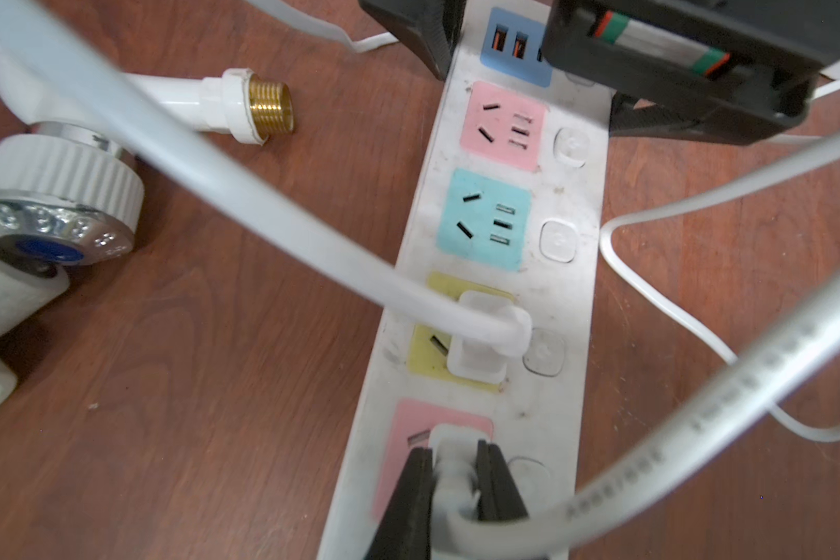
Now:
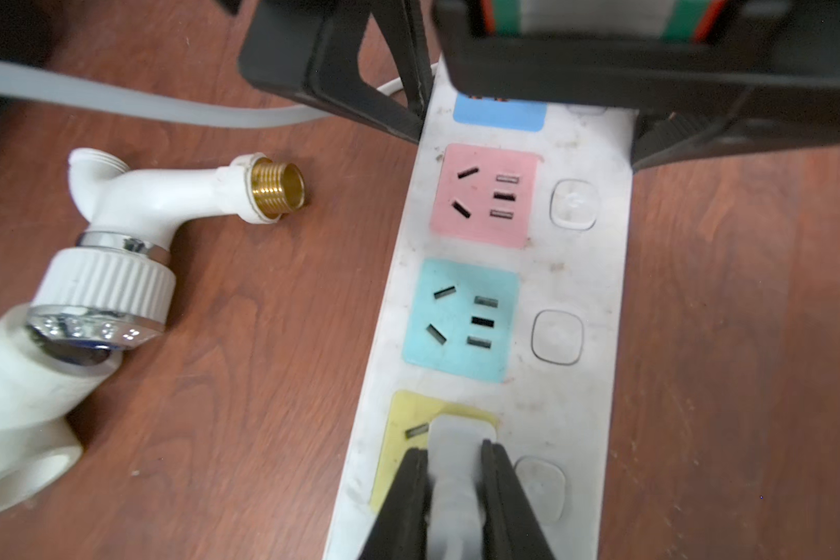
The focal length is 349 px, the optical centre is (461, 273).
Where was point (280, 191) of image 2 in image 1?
[278, 109]
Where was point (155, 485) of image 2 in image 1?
[122, 415]
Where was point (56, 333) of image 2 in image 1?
[12, 226]
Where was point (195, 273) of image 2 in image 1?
[164, 192]
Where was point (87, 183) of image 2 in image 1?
[24, 76]
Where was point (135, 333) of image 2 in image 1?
[109, 239]
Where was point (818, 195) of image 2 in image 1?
[696, 159]
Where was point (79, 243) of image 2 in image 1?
[35, 132]
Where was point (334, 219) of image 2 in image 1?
[323, 149]
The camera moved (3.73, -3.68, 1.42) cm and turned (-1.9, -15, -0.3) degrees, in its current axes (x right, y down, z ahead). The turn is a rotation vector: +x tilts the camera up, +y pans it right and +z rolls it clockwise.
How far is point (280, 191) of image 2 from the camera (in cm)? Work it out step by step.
In image 1: (278, 109)
Lens distortion: small, but non-square pixels can throw off triangulation
Depth by eye ≈ 14.0 cm
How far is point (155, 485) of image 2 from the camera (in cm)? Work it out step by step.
In image 1: (122, 415)
Lens distortion: small, but non-square pixels can throw off triangulation
Depth by eye ≈ 13.9 cm
